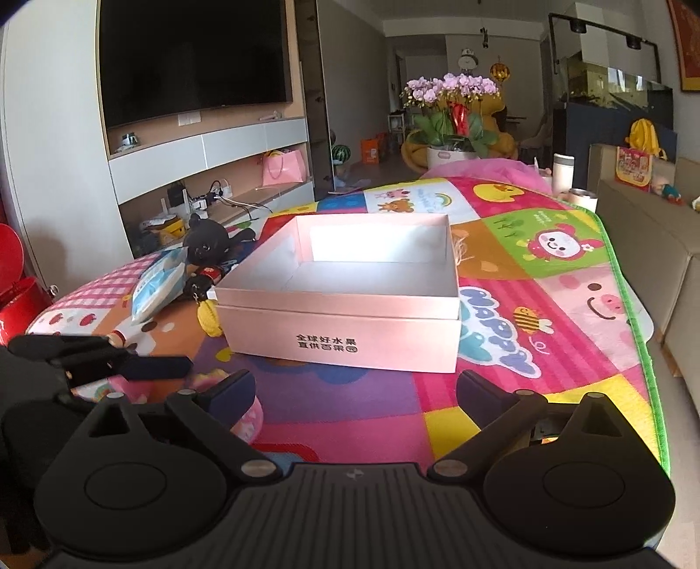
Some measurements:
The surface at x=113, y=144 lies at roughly 104.7 cm from the camera.
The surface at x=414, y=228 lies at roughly 38.6 cm from the camera.
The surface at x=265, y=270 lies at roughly 34.3 cm from the camera.
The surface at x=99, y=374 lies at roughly 15.9 cm from the camera.
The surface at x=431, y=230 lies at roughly 38.2 cm from the camera.
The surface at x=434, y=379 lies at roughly 24.1 cm from the camera.
